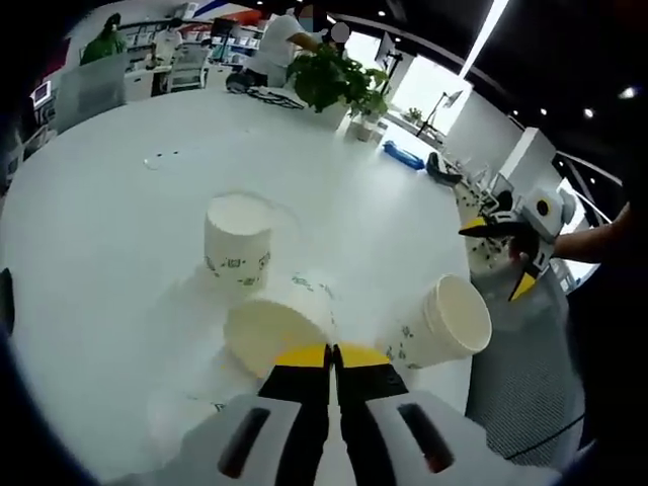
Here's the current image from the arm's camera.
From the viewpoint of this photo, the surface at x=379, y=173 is 54.3 centimetres away.
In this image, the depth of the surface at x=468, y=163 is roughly 381.7 centimetres.
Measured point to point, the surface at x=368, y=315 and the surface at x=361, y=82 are 68.9 centimetres apart.
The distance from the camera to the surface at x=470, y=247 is 237.7 centimetres.
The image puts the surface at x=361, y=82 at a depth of 55.4 centimetres.
